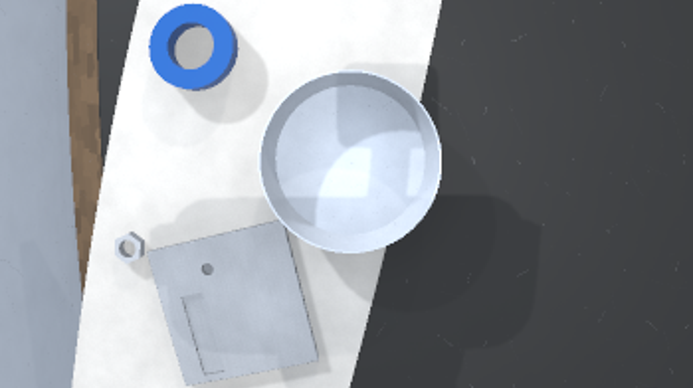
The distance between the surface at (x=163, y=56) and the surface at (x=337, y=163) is 137 millimeters.
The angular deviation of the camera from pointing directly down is 5°.
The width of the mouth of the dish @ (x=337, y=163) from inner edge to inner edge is 112 millimeters.
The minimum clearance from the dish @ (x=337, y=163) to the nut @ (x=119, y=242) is 101 millimeters.
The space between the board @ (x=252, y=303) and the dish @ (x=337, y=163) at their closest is 8 millimeters.
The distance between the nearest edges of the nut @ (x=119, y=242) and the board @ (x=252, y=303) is 4 millimeters.
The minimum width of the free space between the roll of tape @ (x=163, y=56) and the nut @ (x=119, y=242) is 108 millimeters.
